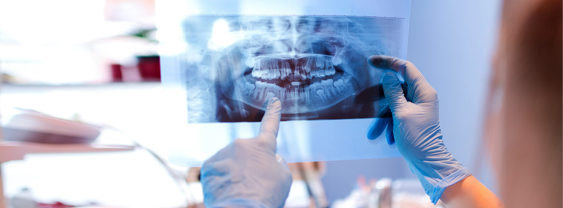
width of the blue latex glove at pixel (416, 127) in scene: 9.0 centimetres
